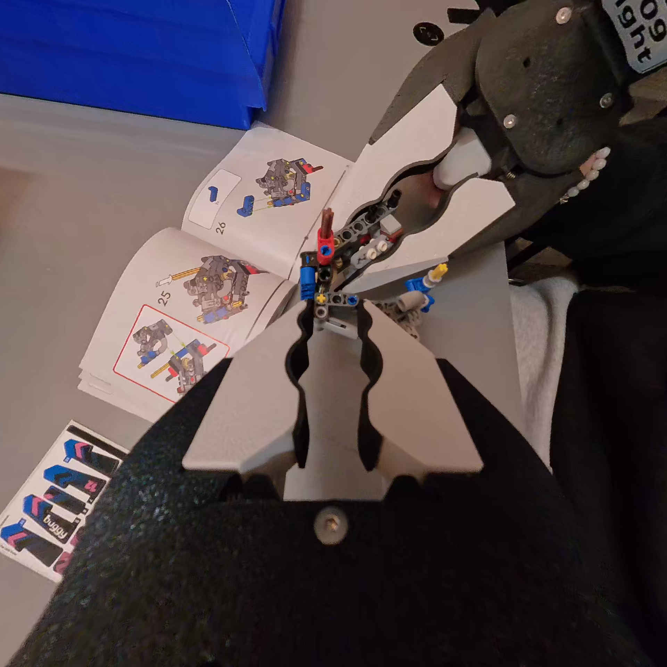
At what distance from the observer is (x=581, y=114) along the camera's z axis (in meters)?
0.129

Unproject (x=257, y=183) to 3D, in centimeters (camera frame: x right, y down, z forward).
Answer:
(-6.4, -12.6, 23.5)

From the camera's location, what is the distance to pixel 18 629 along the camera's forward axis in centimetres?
16.2

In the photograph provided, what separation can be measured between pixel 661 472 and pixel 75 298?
446 millimetres

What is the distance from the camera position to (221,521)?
5.0 centimetres

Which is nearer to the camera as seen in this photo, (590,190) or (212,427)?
(212,427)

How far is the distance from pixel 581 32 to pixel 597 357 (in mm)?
247

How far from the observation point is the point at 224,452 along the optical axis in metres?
0.066

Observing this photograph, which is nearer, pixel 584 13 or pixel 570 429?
pixel 584 13

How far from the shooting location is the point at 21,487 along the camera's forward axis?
177mm

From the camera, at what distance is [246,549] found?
4.7 centimetres

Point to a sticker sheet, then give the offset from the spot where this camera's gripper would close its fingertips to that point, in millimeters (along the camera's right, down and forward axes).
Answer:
(54, 498), offset (-178, 119, 26)

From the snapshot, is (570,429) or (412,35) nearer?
(570,429)

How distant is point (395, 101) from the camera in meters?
0.133

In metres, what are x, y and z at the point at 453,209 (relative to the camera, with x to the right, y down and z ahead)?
(0.062, -0.064, 0.145)

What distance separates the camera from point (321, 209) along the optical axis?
237mm

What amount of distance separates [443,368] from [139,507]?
0.086m

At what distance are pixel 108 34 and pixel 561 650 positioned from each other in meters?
0.335

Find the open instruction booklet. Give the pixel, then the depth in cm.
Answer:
[202, 288], 19.6 cm
